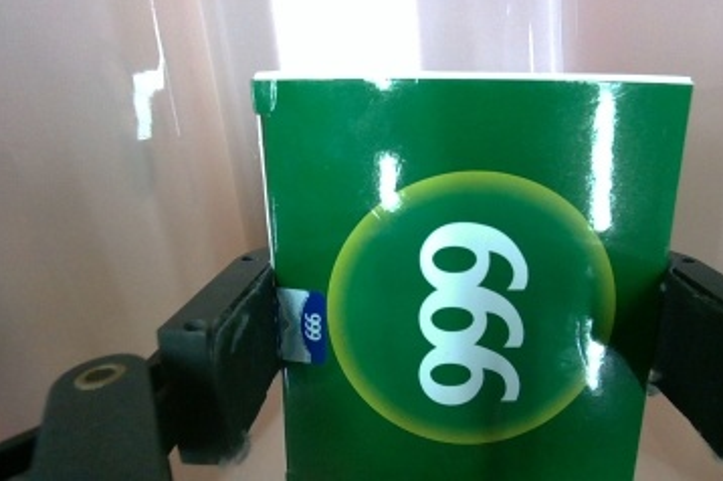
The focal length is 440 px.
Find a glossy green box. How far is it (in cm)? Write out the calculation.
Location: (471, 193)
Endpoints: (278, 276), (660, 279)
Size in the image = √((660 - 278)² + (279 - 276)²) = 382 px
True size ≈ 7.1 cm
Depth = focal length × true size / size in the image = 440 × 7.1 / 382 = 8.2 cm
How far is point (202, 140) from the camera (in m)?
0.186
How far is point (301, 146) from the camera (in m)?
0.076
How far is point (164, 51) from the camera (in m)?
0.177
